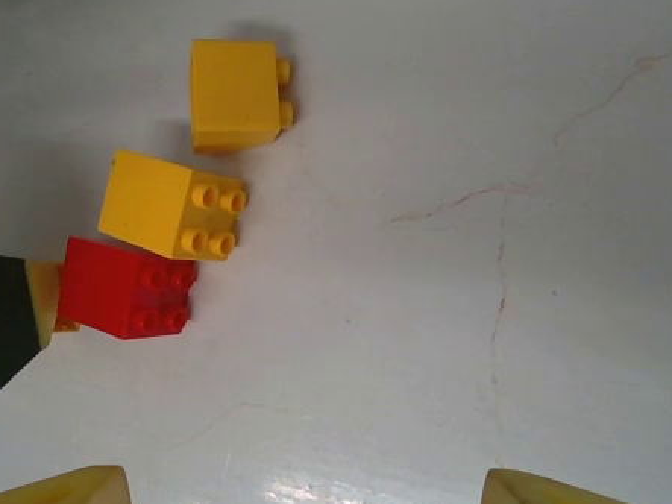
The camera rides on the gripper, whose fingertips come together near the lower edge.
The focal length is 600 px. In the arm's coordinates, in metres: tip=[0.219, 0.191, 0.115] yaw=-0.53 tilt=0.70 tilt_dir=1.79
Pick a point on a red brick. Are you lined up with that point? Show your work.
Red brick: at (129, 290)
Going straight down, the gripper lands at: (470, 402)
Error right in the image ≈ -0.113 m
Error up in the image ≈ 0.034 m
Image right, in the arm's axes = (cos(yaw), sin(yaw)) = (cos(-0.53), sin(-0.53)) = (0.863, -0.506)
Image up, in the arm's axes = (-sin(yaw), cos(yaw)) = (0.506, 0.863)
Move = error right · image right + error up · image up = -0.113 · (0.863, -0.506) + 0.034 · (0.506, 0.863) = (-0.080, 0.087) m
New position = tip + move = (0.219, 0.191) + (-0.080, 0.087) = (0.139, 0.278) m
Length of the move = √((-0.080)² + 0.087²) = 0.118 m
Lined up (within 0.02 m)? 0.118 ≥ 0.02, so no
